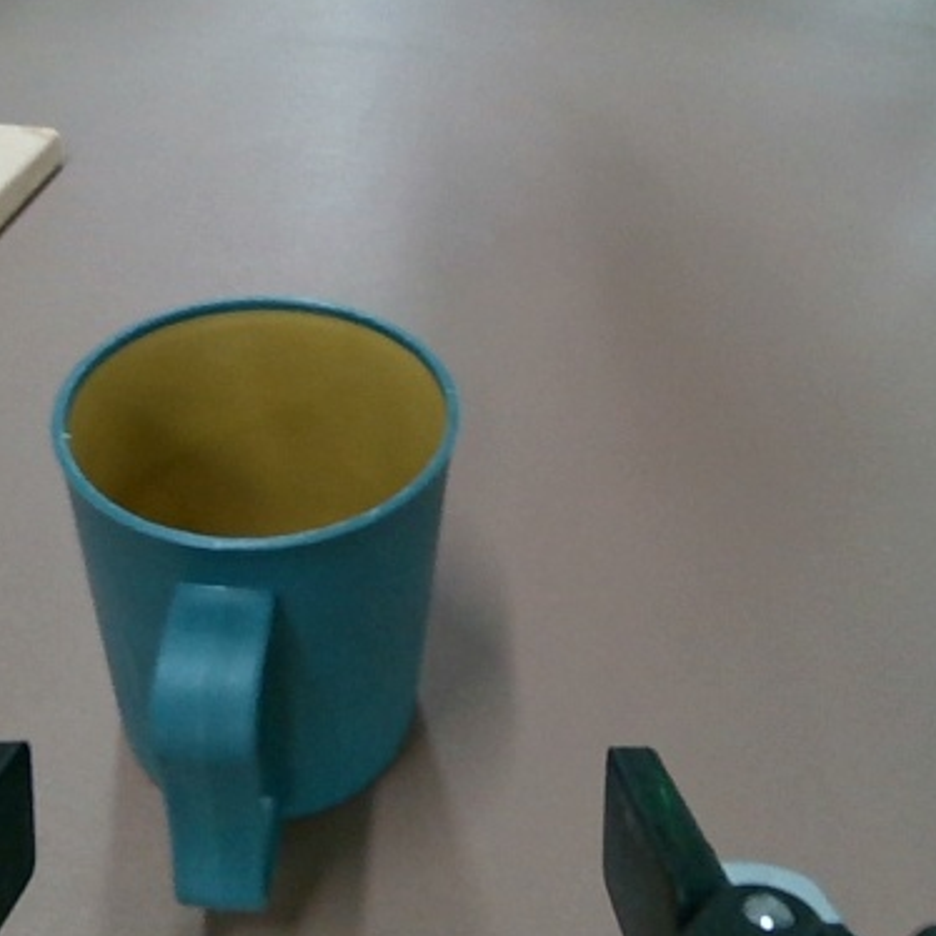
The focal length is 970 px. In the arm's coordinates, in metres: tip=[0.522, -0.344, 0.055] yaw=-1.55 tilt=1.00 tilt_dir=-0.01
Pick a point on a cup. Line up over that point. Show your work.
Cup: at (256, 446)
Where the gripper would land: (325, 928)
Gap right in the image ~ -0.020 m
Gap up in the image ~ 0.090 m
Image right, in the arm's axes = (cos(yaw), sin(yaw)) = (cos(-1.55), sin(-1.55)) = (0.021, -1.000)
Image up, in the arm's axes = (-sin(yaw), cos(yaw)) = (1.000, 0.021)
Move = gap right * image right + gap up * image up = -0.020 * (0.021, -1.000) + 0.090 * (1.000, 0.021) = (0.090, 0.022) m
New position = tip + move = (0.522, -0.344) + (0.090, 0.022) = (0.612, -0.322) m
Distance to move = sqrt(0.090**2 + 0.022**2) = 0.093 m
Lined up before moving (within 0.02 m)? 0.093 >= 0.02, so no
